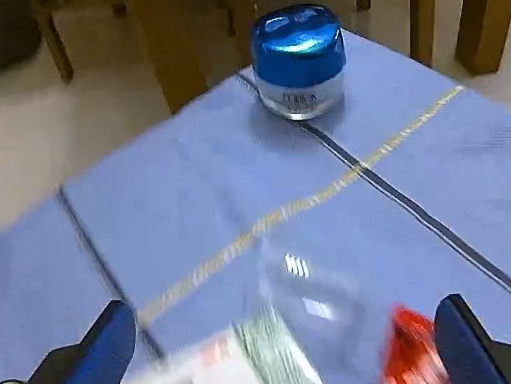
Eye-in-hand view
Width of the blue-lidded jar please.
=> roughly 2.3 inches
